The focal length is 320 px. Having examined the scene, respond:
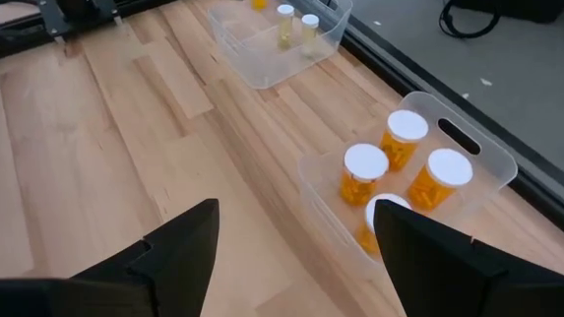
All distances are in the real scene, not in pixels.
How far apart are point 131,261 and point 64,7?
666 mm

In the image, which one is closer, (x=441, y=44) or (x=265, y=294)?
(x=265, y=294)

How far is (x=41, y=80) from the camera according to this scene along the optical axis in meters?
0.509

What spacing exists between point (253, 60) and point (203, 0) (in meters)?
0.293

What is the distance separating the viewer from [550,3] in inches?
78.67

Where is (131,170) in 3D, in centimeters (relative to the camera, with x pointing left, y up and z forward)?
(19.8, -1.6, 41.2)

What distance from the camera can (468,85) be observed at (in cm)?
177.8

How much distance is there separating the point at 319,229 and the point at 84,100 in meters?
0.407

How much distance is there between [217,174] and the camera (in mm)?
411

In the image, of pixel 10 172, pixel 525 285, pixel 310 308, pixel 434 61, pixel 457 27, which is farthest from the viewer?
pixel 457 27

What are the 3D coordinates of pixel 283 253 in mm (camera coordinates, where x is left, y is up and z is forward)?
(-2, -106, 356)

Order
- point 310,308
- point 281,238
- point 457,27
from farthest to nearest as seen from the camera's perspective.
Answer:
point 457,27 → point 281,238 → point 310,308

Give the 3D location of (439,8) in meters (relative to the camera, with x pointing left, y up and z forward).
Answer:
(-1.074, 1.025, 2.200)

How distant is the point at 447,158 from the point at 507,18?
238.8cm

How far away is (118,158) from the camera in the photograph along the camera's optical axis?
422 mm

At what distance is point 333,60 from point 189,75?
0.240 metres

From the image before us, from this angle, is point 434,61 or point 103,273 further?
point 434,61

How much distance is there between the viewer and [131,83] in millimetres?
505

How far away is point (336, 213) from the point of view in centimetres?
38.4

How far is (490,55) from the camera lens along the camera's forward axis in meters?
1.917

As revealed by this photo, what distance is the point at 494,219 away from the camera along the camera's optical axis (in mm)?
383

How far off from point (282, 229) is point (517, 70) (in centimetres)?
207.3

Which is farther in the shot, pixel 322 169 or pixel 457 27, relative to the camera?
pixel 457 27
